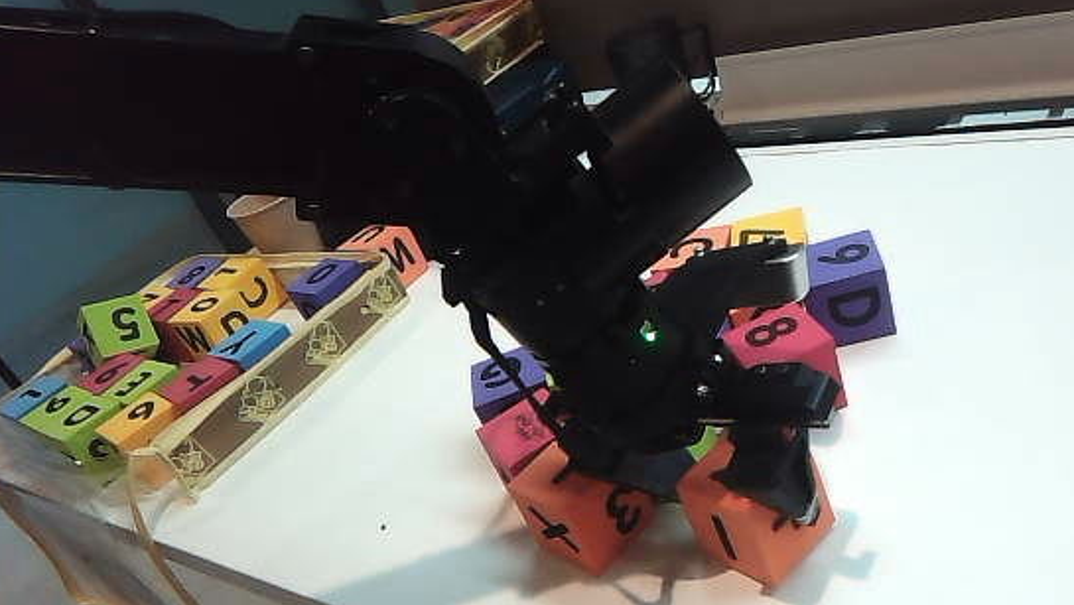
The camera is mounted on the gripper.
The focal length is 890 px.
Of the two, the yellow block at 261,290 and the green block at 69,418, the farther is the yellow block.
